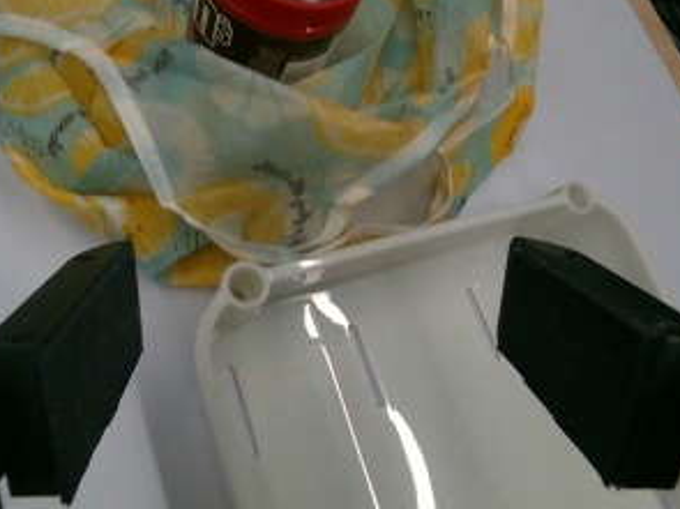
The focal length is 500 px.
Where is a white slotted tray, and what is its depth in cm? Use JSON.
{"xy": [374, 411], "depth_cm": 20.4}
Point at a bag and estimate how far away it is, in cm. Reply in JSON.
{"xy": [220, 164], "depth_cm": 17.1}
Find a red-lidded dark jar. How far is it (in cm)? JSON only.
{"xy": [273, 3], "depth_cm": 17.0}
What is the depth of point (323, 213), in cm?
18.9
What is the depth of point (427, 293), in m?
0.229
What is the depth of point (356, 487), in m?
0.193
